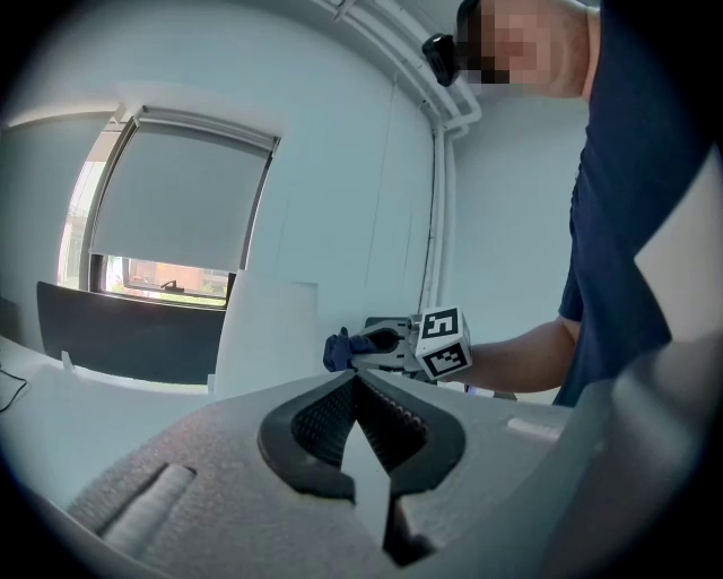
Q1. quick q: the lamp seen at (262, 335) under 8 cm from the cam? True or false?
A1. False

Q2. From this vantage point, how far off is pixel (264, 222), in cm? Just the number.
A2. 51.9

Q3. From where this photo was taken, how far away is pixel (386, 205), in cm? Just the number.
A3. 88.2

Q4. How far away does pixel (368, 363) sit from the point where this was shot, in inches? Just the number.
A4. 10.0

